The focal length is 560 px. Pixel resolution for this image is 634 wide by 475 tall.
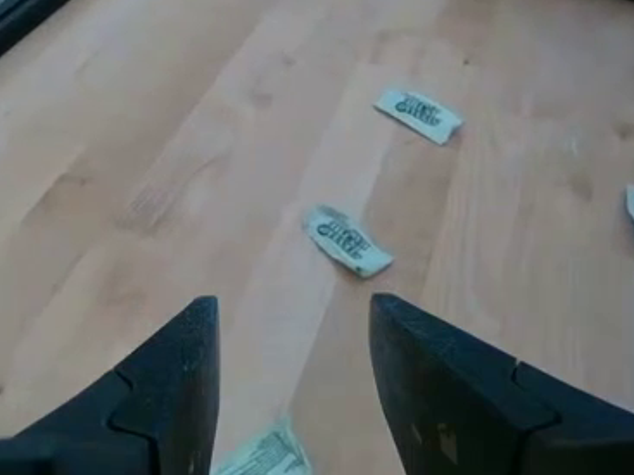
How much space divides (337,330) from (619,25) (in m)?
0.444

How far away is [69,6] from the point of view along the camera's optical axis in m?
0.445

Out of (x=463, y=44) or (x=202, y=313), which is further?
(x=463, y=44)

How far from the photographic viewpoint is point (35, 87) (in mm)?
381

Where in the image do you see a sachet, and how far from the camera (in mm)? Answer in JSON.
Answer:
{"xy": [261, 470], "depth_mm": 261}

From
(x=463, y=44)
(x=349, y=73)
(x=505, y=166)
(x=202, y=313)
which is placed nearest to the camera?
(x=202, y=313)

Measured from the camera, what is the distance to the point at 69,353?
0.274 meters

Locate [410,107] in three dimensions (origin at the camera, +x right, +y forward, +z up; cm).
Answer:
(6.9, 43.3, 9.8)

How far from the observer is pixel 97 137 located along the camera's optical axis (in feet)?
1.192

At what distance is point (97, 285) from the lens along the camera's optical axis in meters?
0.299

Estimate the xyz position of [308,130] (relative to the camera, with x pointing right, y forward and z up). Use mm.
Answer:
(-7, 404, 77)

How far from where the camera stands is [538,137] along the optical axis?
1.444 ft

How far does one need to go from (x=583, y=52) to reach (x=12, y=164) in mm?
481

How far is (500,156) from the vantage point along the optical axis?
421 millimetres

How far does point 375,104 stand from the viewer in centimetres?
43.1

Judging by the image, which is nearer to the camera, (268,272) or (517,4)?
(268,272)

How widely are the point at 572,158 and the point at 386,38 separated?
0.178m

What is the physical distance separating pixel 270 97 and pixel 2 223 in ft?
0.688
